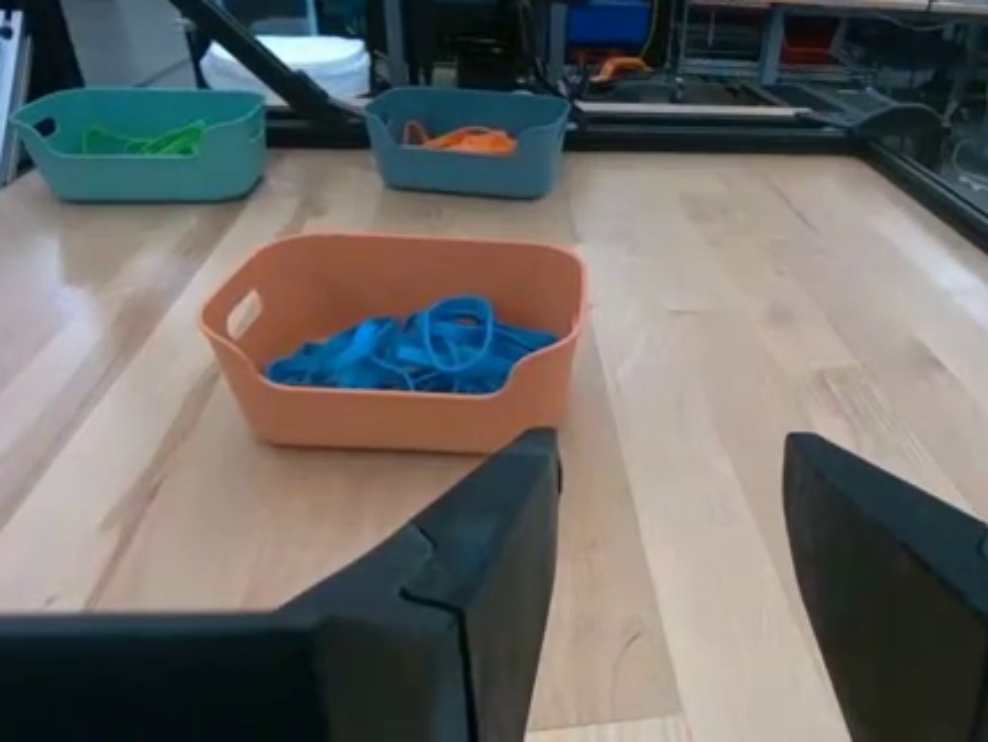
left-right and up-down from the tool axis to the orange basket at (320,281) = 0.152 m left, then 0.050 m down
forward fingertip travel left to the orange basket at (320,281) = 0.258 m
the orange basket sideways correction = 0.152 m left
